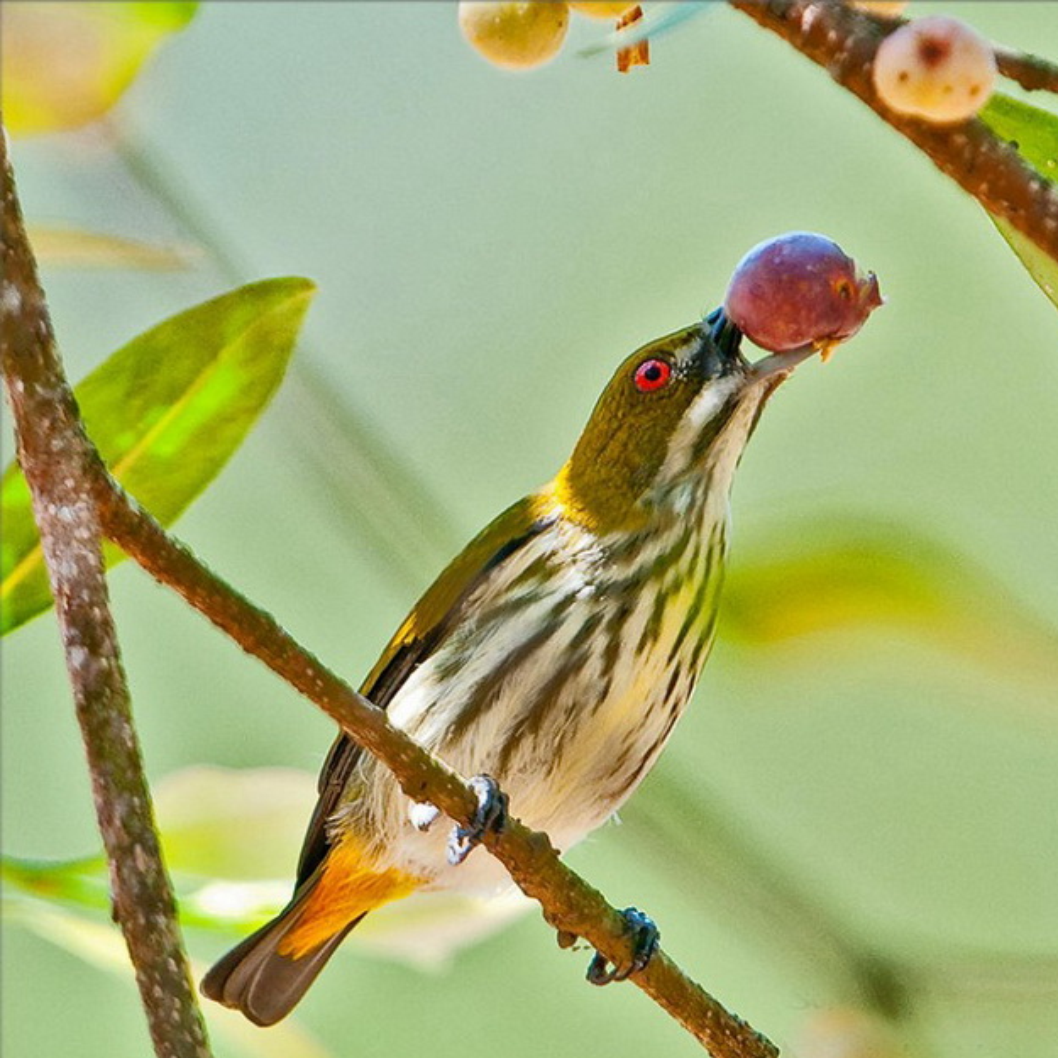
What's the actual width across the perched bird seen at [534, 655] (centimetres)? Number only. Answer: 3.1
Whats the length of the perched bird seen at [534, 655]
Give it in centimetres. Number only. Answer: 9.4
